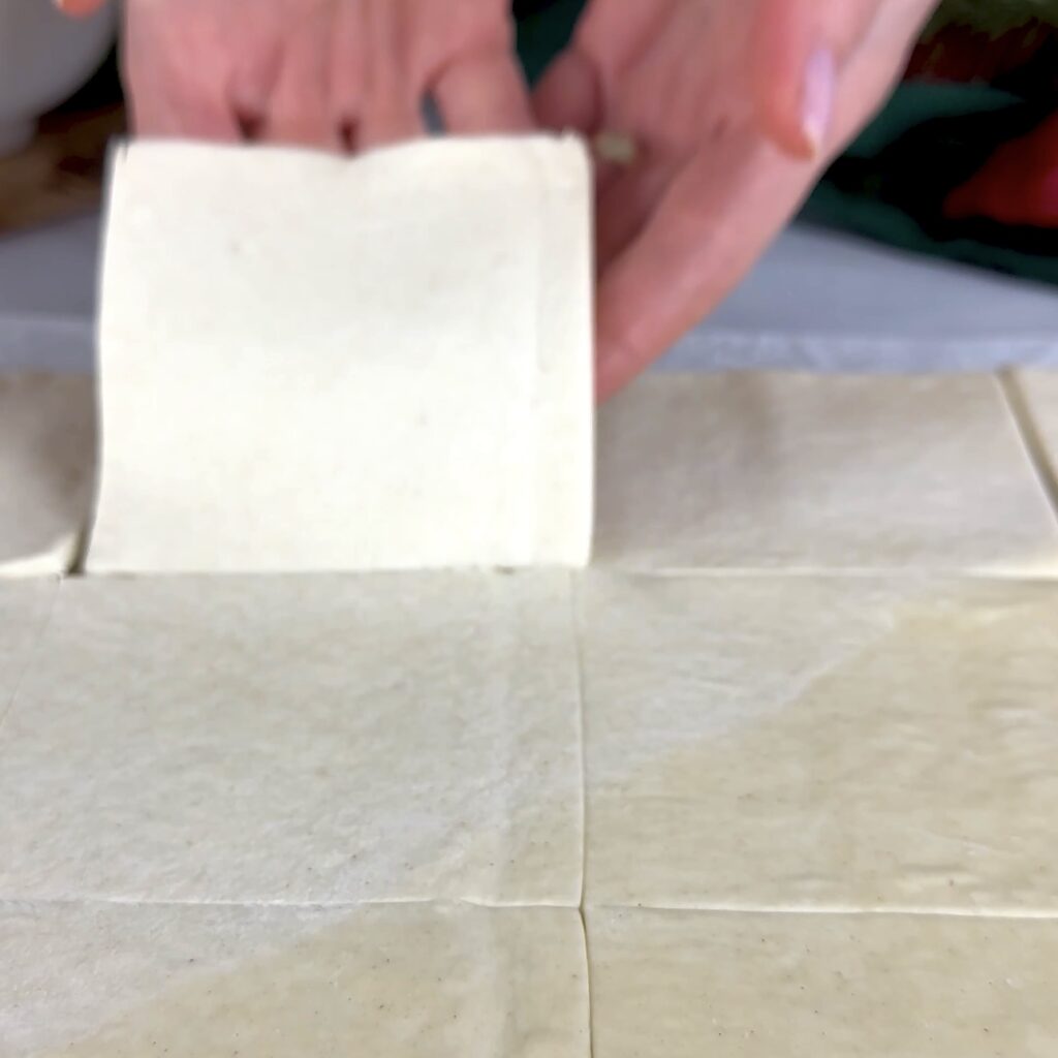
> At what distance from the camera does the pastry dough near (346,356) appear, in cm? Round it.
~35 centimeters.
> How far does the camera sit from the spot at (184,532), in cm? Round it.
~36 centimeters.
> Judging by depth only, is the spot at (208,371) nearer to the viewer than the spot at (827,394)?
Yes.
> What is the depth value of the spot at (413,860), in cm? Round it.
~31 centimeters.
